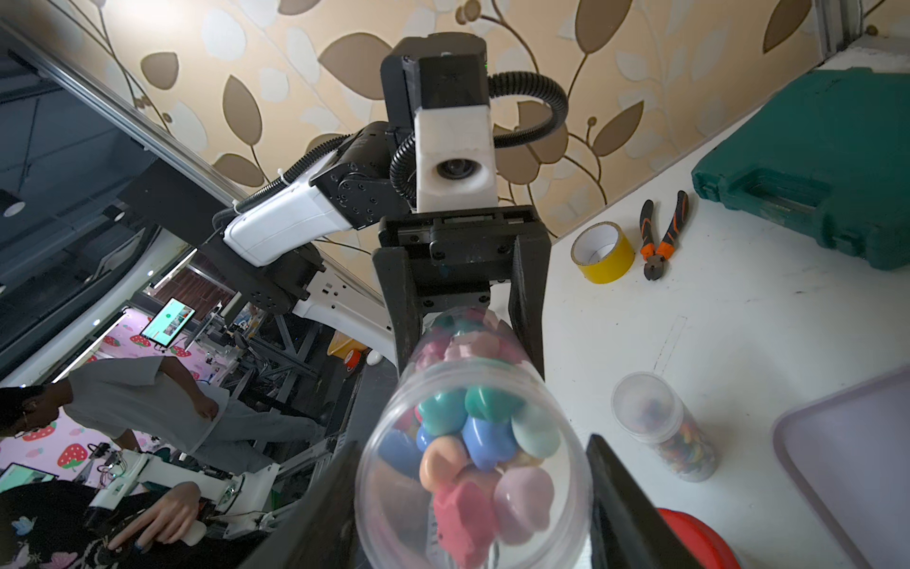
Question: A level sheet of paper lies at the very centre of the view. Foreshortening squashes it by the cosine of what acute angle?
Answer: 62°

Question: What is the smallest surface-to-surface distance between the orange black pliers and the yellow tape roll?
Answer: 1.8 centimetres

